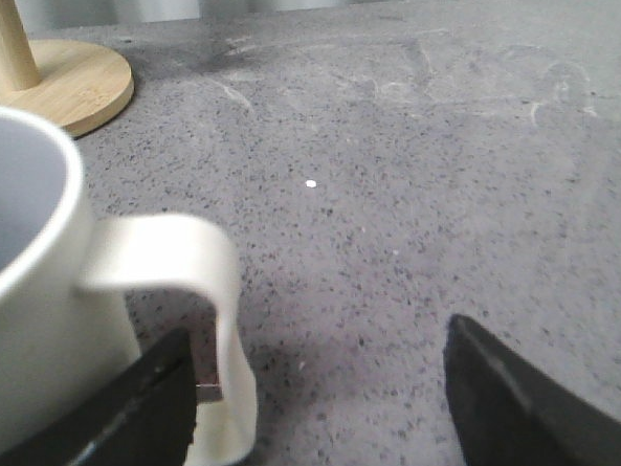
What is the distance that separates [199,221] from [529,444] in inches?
2.66

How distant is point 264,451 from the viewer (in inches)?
5.84

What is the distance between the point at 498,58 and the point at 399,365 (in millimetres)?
263

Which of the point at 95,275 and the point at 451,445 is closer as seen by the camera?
the point at 95,275

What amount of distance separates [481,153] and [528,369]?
190 millimetres

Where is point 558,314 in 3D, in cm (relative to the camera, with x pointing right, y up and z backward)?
(8.7, -2.9, -18.1)

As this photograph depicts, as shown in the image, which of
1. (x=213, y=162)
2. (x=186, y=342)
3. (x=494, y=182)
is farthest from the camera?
(x=213, y=162)

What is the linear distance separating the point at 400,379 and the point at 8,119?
0.128 metres

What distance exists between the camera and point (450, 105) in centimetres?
30.1

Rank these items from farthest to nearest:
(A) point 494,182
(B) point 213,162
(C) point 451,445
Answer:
(B) point 213,162 → (A) point 494,182 → (C) point 451,445

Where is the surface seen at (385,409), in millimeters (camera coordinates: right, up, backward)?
(23, -53, -157)

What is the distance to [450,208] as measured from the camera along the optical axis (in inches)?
8.97

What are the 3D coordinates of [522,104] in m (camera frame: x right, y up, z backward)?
(0.124, 0.075, -0.298)

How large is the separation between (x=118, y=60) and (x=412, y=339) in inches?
10.49

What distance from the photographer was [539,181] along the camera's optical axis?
241mm

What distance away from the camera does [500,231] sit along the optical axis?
215 mm

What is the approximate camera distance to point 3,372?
3.15 inches

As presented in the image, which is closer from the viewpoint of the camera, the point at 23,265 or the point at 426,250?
the point at 23,265

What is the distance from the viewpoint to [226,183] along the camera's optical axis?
0.814 feet

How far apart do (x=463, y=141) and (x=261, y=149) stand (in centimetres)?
10.7

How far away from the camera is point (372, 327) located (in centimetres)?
18.0

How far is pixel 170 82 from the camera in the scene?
33.5 centimetres

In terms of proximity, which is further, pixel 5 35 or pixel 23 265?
pixel 5 35
